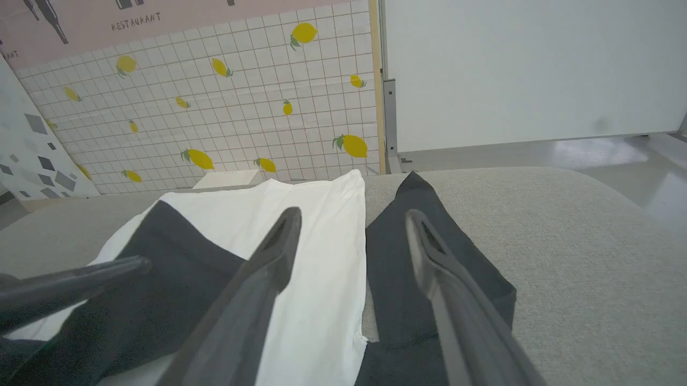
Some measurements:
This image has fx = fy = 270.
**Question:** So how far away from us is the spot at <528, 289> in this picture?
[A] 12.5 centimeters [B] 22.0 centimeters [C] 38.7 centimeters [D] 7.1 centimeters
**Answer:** B

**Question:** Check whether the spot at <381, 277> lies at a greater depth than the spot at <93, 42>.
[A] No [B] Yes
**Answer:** A

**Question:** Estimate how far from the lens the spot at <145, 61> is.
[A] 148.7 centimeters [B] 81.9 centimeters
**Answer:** B

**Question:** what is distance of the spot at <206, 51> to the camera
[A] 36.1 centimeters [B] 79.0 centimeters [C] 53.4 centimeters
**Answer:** B

